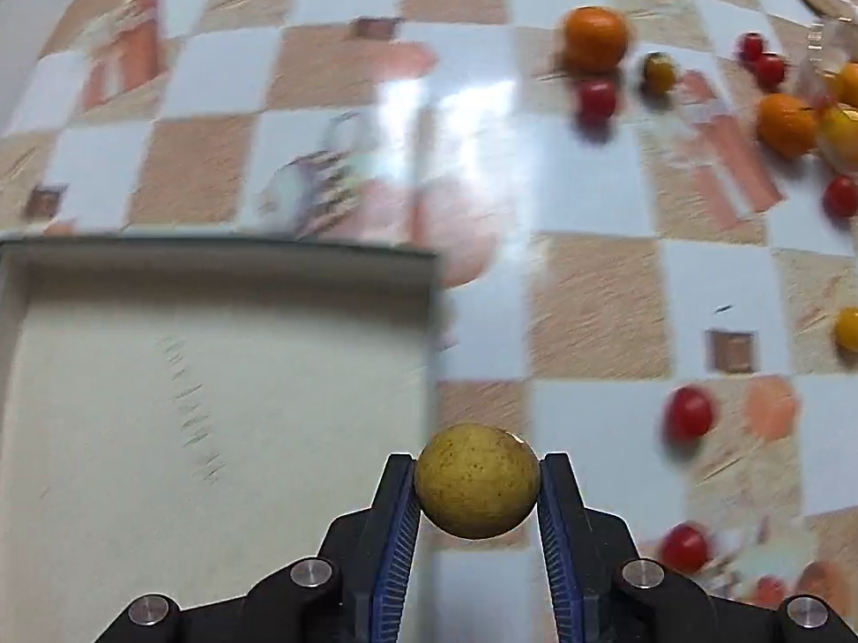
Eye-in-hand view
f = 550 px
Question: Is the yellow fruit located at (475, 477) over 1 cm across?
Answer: yep

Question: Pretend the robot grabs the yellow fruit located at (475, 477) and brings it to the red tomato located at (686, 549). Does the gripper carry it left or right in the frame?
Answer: right

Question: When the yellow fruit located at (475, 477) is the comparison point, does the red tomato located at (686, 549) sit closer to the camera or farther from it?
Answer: farther

